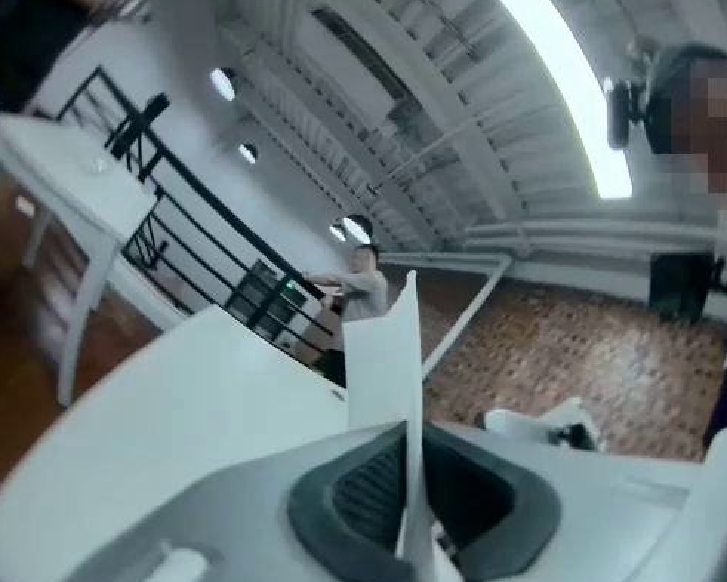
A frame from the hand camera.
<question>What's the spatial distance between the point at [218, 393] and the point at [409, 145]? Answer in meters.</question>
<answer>2.68</answer>
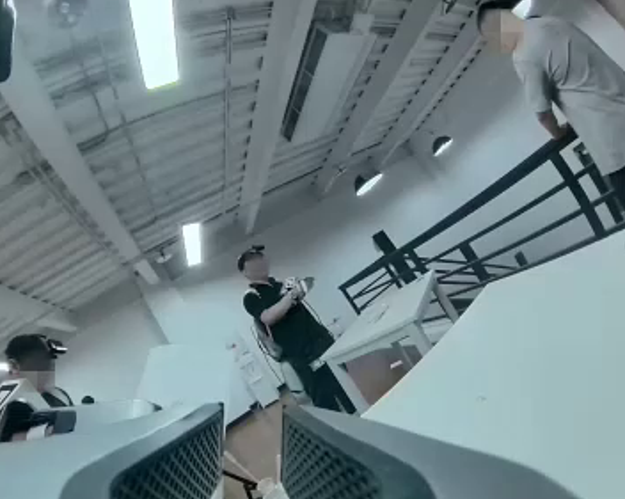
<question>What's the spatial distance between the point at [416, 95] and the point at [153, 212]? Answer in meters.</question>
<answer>4.95</answer>
